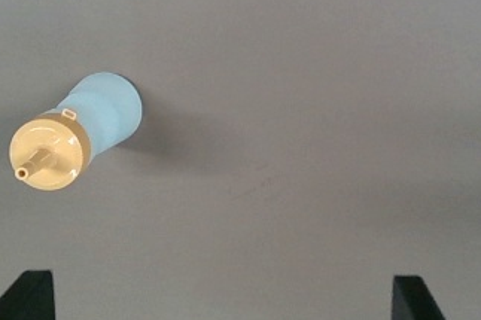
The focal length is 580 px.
Distance between end-effector fingertips and the bottle? Report lengths in cm. Tell me briefly.

About 27.1cm from the bottle.

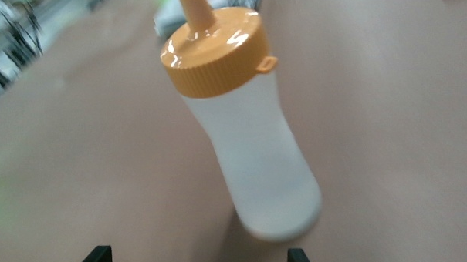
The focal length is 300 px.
Distance between end-effector fingertips and the bottle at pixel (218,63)? Report lengths in cm. Tell me briefly.

About 10.2cm from the bottle.

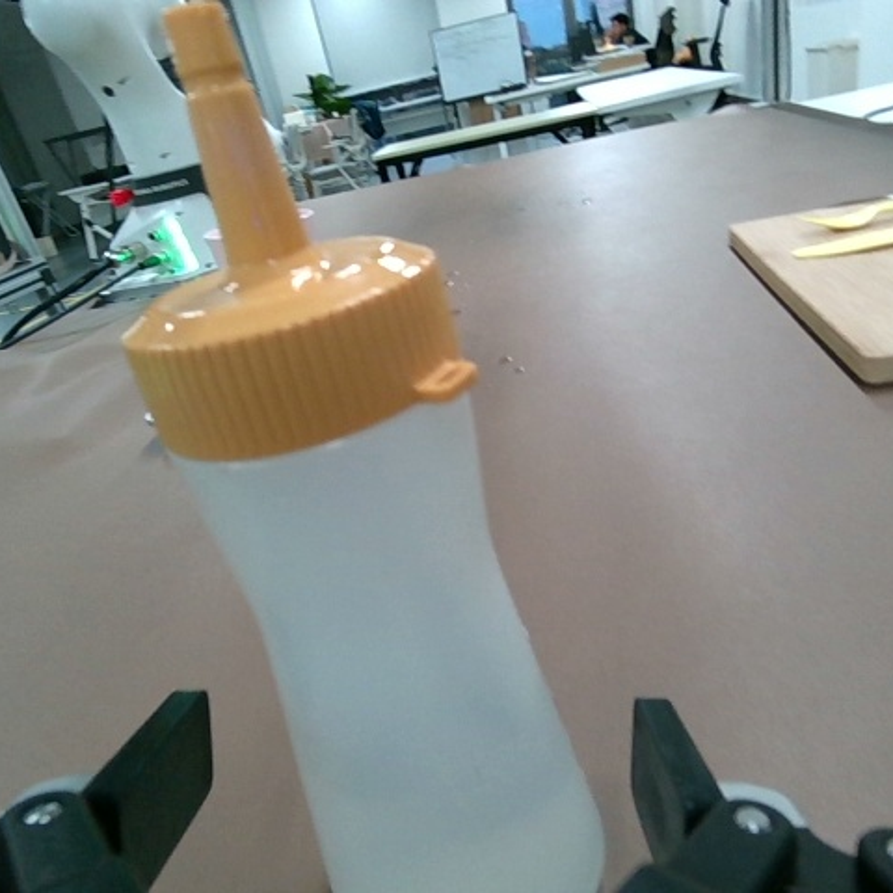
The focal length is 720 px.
Distance between end-effector fingertips and the bottle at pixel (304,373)? Report lengths in cm. Tell me briefly.

About 10.0cm from the bottle.

